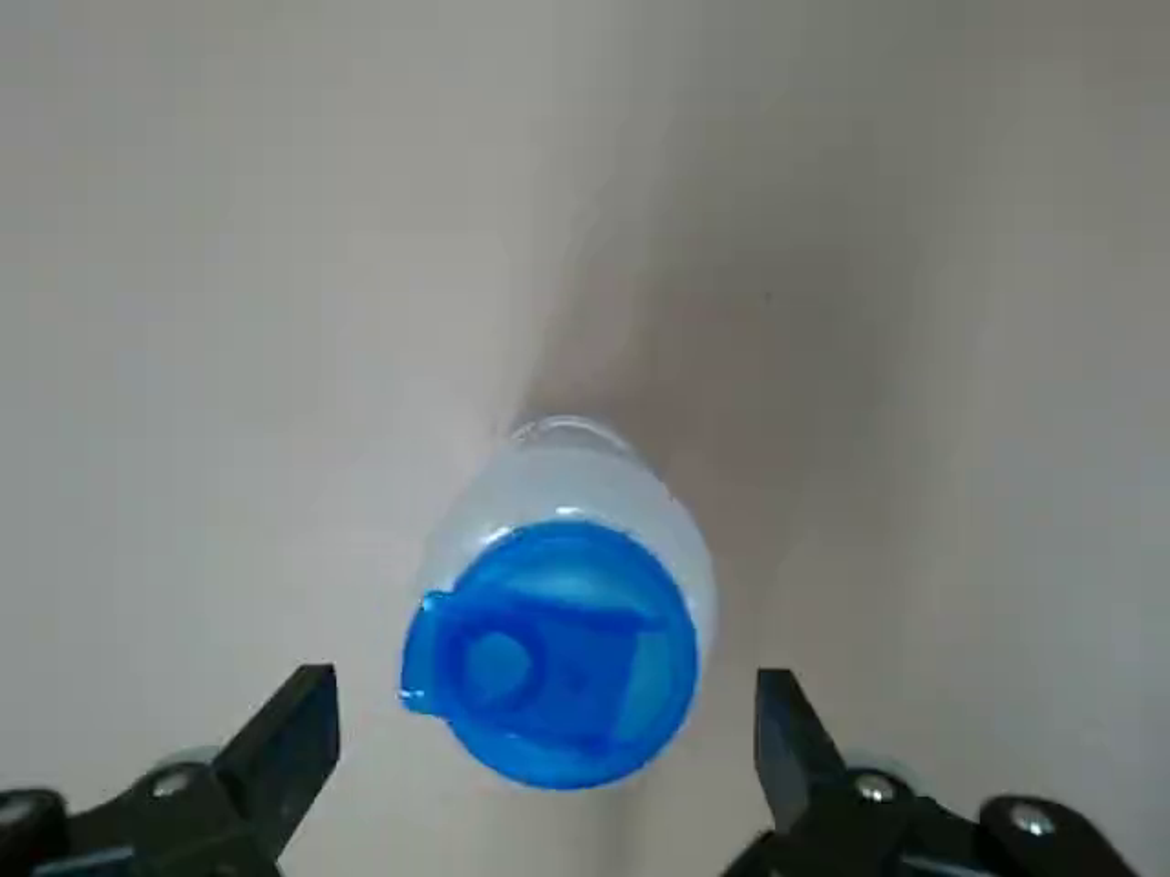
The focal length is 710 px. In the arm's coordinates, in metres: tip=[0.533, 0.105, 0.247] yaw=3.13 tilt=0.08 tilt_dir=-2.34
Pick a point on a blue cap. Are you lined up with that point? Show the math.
Blue cap: pixel (551, 655)
Spot straight below the gripper: (551, 660)
Error right in the image ≈ 0.000 m
Error up in the image ≈ 0.001 m
Image right, in the arm's axes = (cos(yaw), sin(yaw)) = (cos(3.13), sin(3.13)) = (-1.000, 0.012)
Image up, in the arm's axes = (-sin(yaw), cos(yaw)) = (-0.012, -1.000)
Move = error right · image right + error up · image up = 0.000 · (-1.000, 0.012) + 0.001 · (-0.012, -1.000) = (0.000, -0.001) m
Goal = tip + move = (0.533, 0.105) + (0.000, -0.001) = (0.533, 0.104) m
Length of the move = √(0.000² + (-0.001)²) = 0.001 m
Lined up (within 0.02 m)? 0.001 < 0.02, so yes
